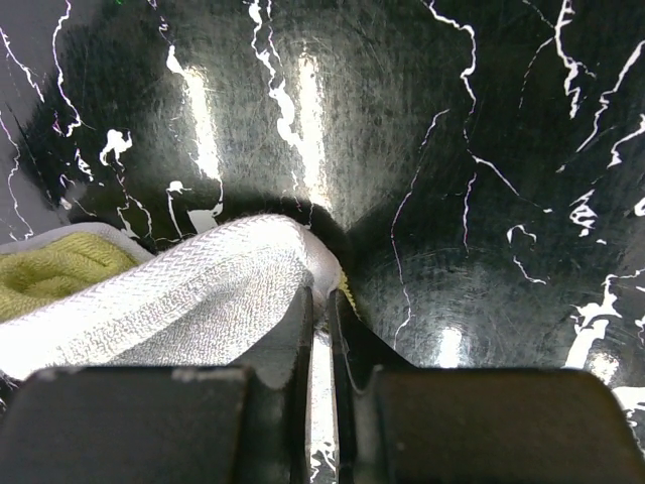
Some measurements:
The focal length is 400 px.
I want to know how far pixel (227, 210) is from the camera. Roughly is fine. 16 centimeters
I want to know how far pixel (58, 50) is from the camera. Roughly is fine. 14 centimeters
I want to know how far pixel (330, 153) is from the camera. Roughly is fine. 13 centimeters
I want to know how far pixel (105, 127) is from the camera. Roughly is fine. 16 centimeters
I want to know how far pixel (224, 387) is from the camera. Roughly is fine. 4 centimeters
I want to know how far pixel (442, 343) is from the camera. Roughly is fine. 15 centimeters
